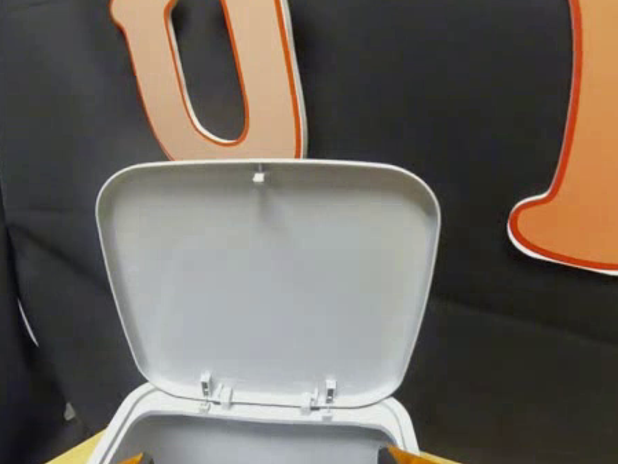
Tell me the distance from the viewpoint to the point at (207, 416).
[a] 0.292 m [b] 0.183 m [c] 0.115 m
[a]

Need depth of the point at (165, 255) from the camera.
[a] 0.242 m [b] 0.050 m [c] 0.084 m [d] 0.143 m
[a]

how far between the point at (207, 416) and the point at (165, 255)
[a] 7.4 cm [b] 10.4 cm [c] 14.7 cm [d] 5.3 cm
[c]

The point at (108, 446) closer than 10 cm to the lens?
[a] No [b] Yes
[a]

